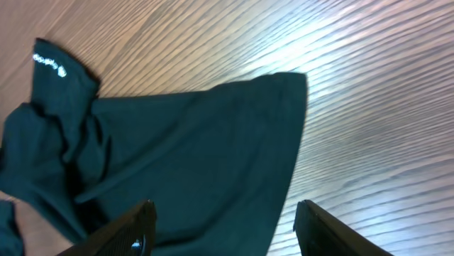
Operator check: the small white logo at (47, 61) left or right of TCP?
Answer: left
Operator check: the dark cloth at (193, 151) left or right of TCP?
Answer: left
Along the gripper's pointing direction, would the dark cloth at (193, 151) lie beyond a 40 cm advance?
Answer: no
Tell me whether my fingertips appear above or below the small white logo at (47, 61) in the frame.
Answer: below
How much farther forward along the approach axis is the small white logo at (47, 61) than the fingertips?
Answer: about 31.7 cm
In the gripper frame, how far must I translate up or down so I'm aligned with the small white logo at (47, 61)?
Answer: up 1.3 cm
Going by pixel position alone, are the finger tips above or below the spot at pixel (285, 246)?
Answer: above
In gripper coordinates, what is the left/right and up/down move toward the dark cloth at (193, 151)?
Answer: left 4.4 cm / down 8.9 cm
